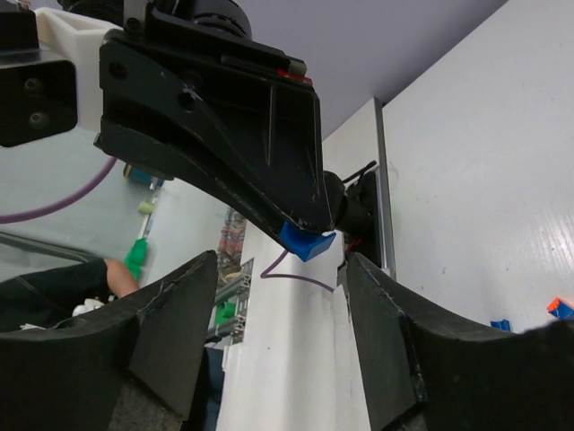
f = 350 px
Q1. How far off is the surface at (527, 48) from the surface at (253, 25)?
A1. They're about 457 mm apart.

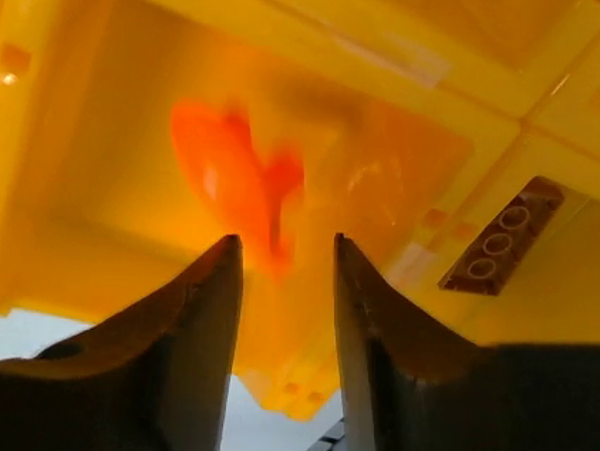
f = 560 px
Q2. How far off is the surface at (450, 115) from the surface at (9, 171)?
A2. They're about 109 mm apart.

